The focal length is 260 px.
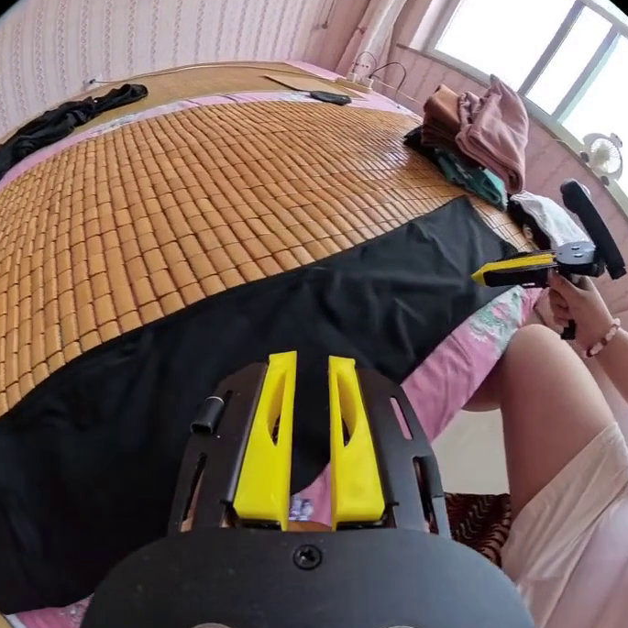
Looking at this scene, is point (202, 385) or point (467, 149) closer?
point (202, 385)

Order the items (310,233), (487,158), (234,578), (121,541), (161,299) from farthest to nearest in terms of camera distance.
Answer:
(487,158) > (310,233) > (161,299) > (121,541) > (234,578)

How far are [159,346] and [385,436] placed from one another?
0.24 metres

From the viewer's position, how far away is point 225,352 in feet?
0.81

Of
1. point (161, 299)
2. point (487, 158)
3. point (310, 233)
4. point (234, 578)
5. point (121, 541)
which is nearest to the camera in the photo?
point (234, 578)

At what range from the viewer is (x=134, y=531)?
13.9 cm

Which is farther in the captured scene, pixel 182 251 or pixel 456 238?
pixel 456 238

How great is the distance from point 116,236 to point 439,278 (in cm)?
49.5

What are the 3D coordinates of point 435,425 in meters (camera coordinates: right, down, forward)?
(0.158, 0.139, 0.288)

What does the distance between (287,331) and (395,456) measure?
216 millimetres

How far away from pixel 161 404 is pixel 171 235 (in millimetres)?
232

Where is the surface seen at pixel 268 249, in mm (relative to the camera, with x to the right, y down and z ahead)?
(-61, -87, 344)

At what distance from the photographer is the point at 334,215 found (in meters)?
0.42

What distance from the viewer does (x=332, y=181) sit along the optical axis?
1.602 feet

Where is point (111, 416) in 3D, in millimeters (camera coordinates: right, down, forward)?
(-193, 89, 186)

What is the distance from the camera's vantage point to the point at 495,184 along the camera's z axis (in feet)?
2.05

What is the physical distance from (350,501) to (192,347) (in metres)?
0.23

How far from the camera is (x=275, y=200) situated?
1.370 feet

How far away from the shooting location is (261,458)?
0.07 m

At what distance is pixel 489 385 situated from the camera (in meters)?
0.43

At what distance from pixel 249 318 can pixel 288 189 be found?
28.3 centimetres

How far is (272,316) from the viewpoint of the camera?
0.28 metres

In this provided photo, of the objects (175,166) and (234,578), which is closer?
(234,578)
